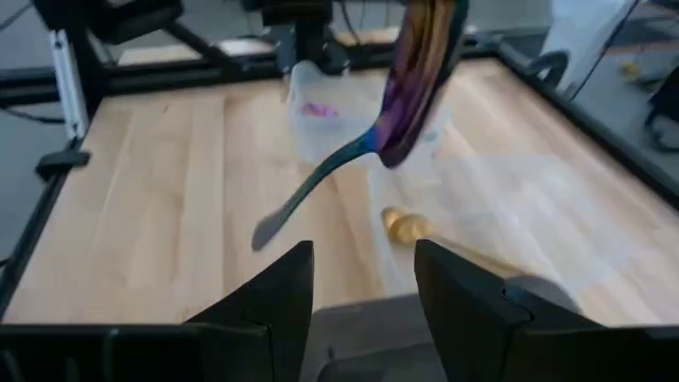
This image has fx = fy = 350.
Does the gold spoon at pixel [404, 225] lie left or right of the jaws?
Answer: From what I can see, right.
How far forward, along the gripper's axis, is the gold spoon at pixel [404, 225] from the tips of the jaws?
Answer: 240 mm forward.
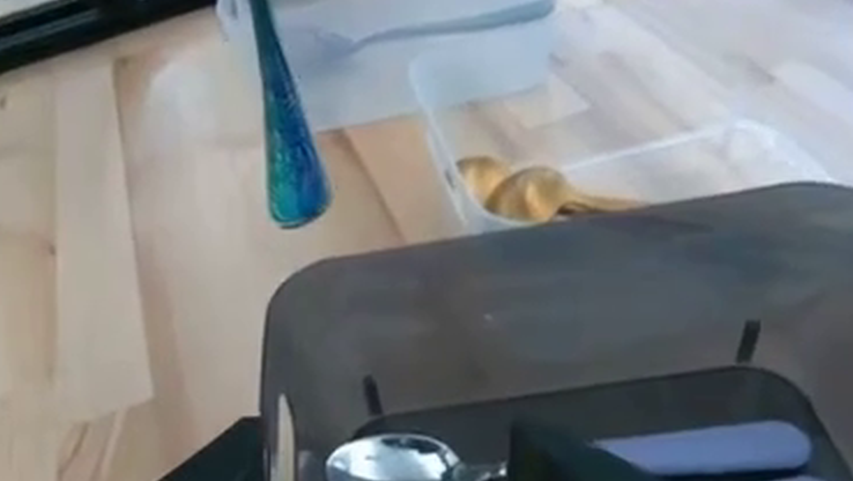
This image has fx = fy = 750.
Does the dark grey tray at pixel [611, 274] lie left or right of the jaws?
Answer: From what I can see, right.
How far forward, along the gripper's axis, is the dark grey tray at pixel [611, 274] from the tips of the jaws?
Answer: 153 mm forward.
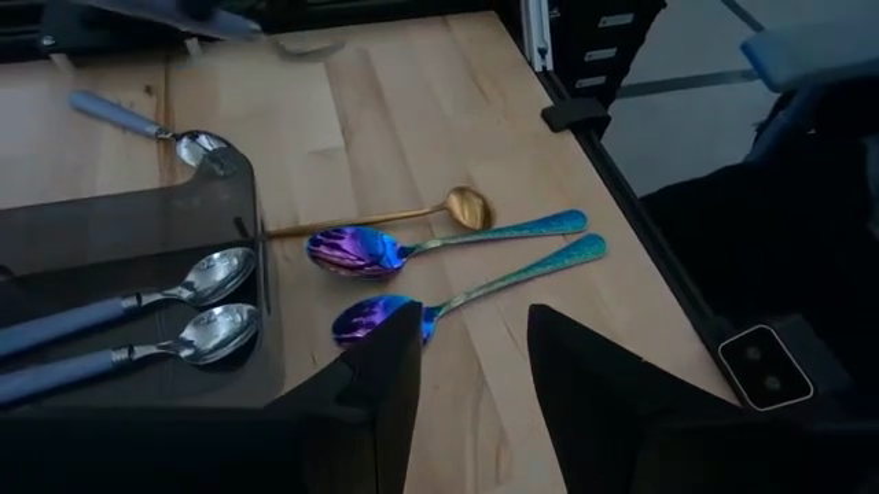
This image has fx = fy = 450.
How far forward, along the gripper's axis, is the gold spoon at pixel [467, 206] from the tips of the jaws?
Answer: 221 mm forward.
